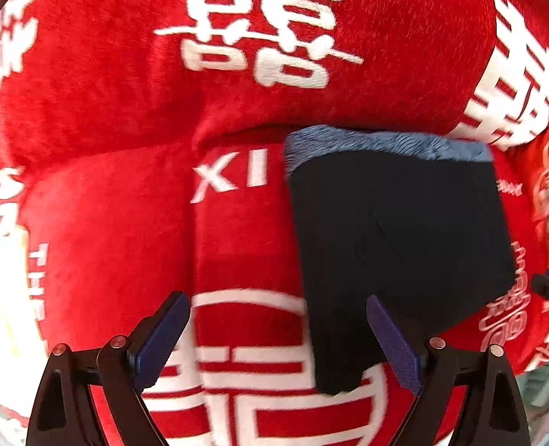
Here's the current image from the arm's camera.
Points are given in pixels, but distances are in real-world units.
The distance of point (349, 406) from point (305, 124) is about 30.0 cm.
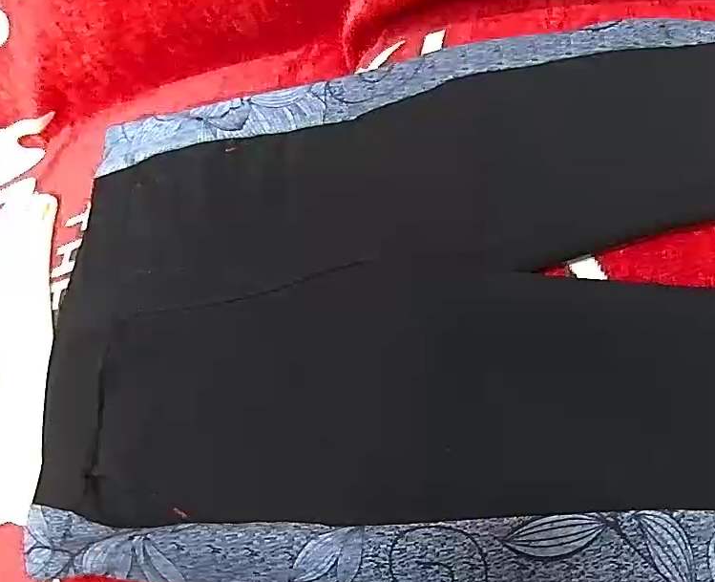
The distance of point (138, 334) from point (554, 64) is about 31.9 cm.
